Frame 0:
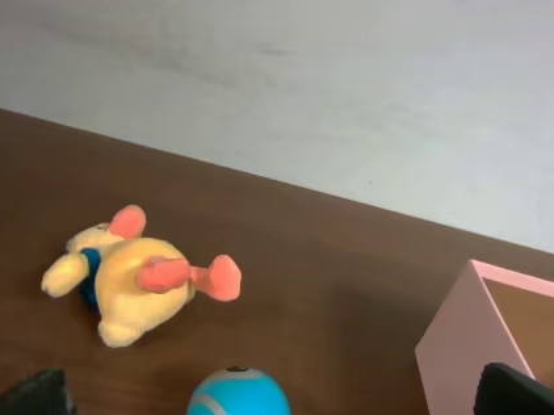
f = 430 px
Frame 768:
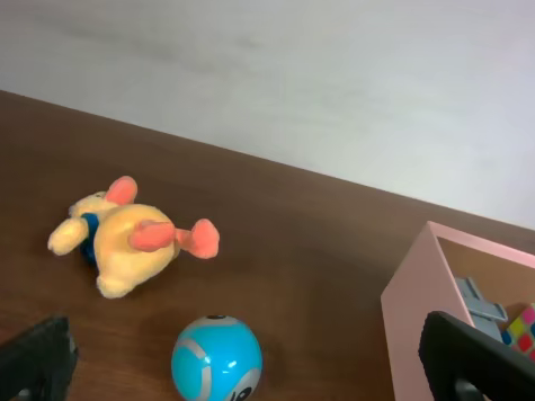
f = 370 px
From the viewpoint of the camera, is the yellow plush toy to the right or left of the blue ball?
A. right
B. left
B
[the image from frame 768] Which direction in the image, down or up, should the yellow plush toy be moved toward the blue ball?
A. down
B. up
A
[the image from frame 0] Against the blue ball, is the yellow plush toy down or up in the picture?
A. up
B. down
A
